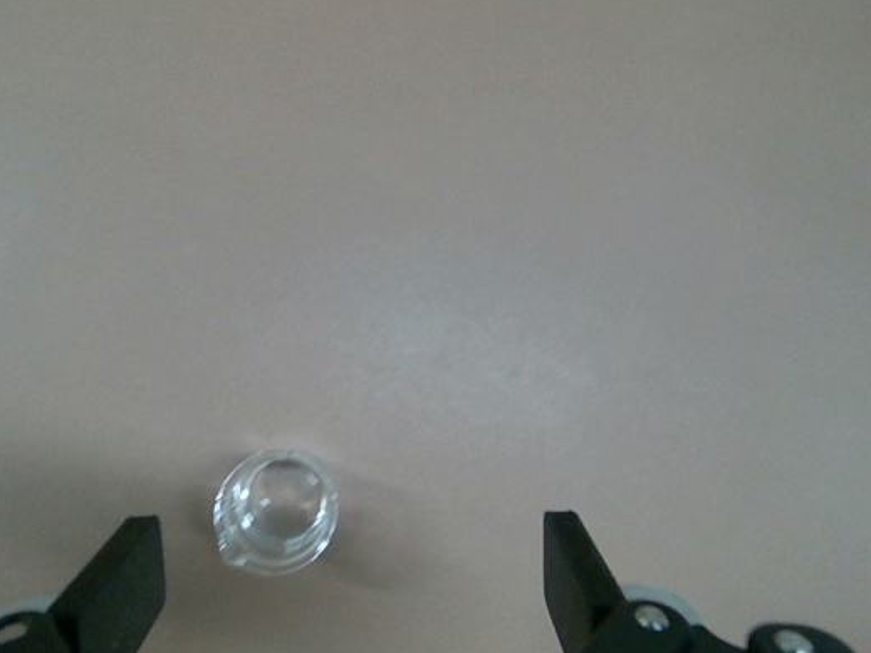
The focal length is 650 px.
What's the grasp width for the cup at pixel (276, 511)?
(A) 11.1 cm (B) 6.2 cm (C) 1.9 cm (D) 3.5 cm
(B)
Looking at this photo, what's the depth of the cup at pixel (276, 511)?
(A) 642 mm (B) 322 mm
(B)
